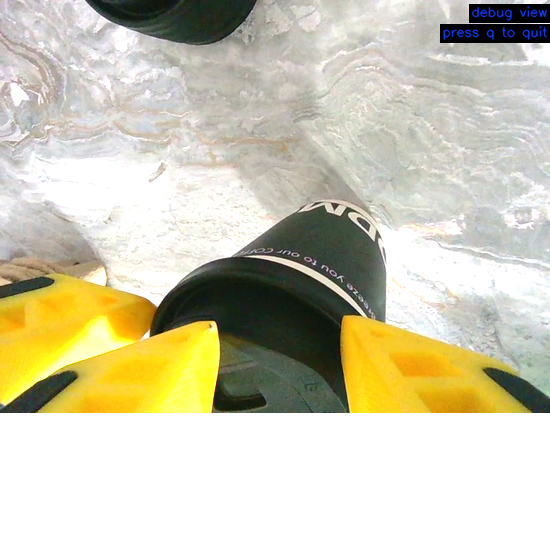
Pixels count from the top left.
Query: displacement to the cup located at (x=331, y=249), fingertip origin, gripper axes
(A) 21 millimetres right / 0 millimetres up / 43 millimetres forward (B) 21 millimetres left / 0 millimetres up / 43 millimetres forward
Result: (A)
